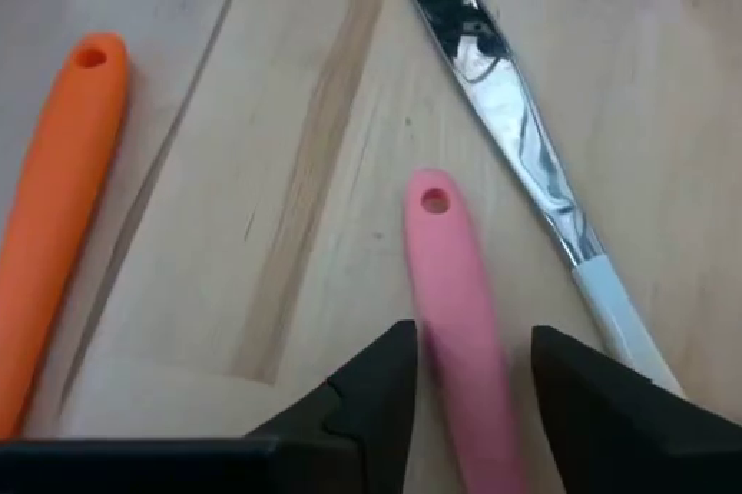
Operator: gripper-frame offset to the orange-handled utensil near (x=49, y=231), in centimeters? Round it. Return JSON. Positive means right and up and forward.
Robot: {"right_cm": -9, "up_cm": 3, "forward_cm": 0}
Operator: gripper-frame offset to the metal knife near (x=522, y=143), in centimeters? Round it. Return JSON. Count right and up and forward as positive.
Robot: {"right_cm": 1, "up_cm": 4, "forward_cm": 3}
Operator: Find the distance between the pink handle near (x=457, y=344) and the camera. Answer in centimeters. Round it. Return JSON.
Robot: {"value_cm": 10}
